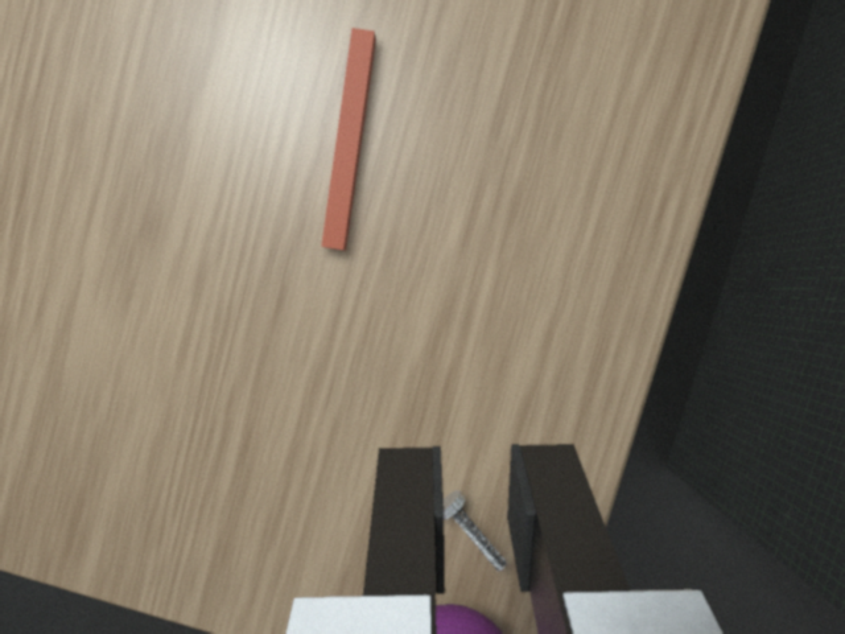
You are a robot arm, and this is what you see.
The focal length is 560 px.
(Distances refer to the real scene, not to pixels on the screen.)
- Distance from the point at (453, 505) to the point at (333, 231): 12.9 cm
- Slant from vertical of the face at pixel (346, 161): 90°
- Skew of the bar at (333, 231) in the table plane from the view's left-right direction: 81°
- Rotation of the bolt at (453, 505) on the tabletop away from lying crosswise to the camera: 50°
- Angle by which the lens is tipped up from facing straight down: 4°
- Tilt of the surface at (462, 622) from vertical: 7°
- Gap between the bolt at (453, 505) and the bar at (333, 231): 11.8 cm
